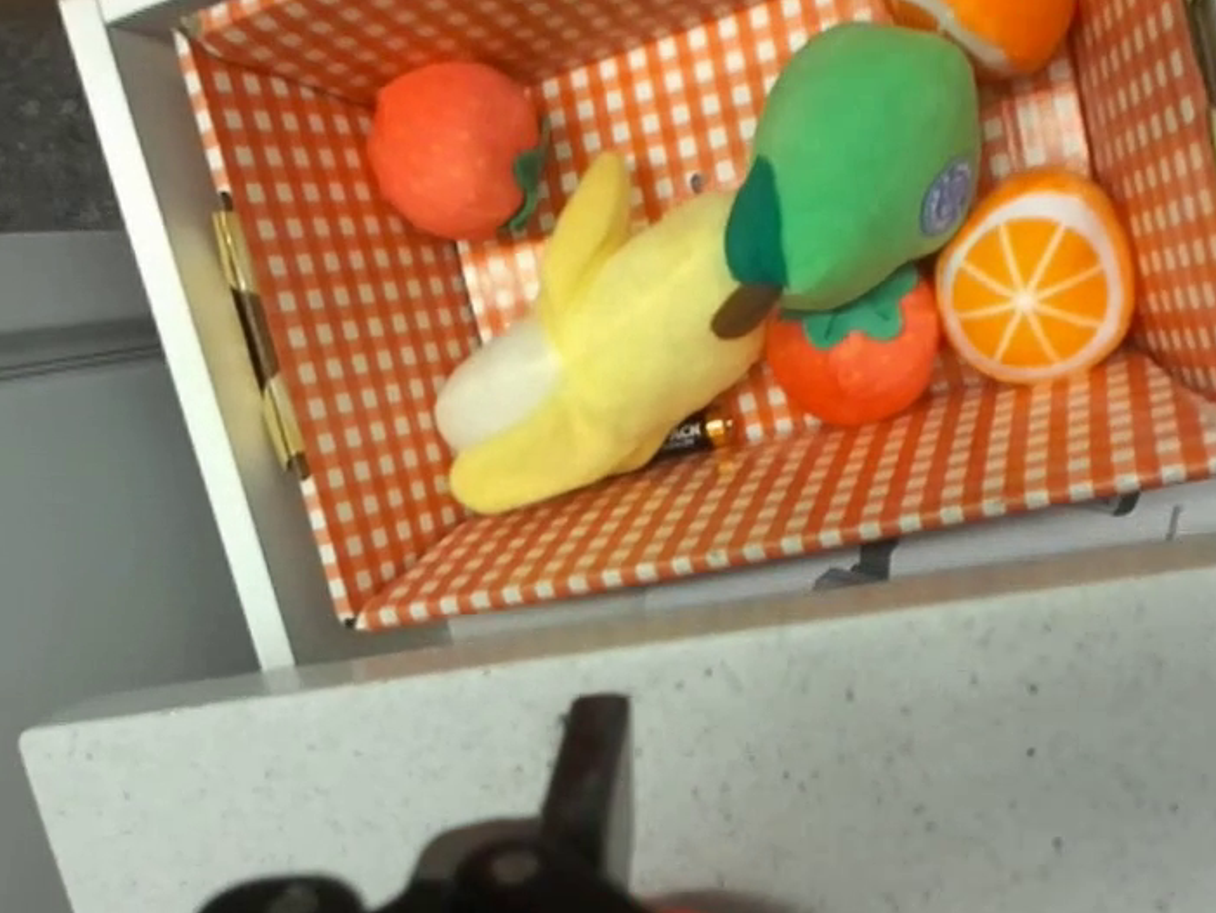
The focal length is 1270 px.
[request] Does the green fruit near 864,158 surpass 4 in in width?
[reply] nope
[request] Does the counter near 1031,643 or the green fruit near 864,158 sit farther from the camera?
[reply] I'd go with the green fruit.
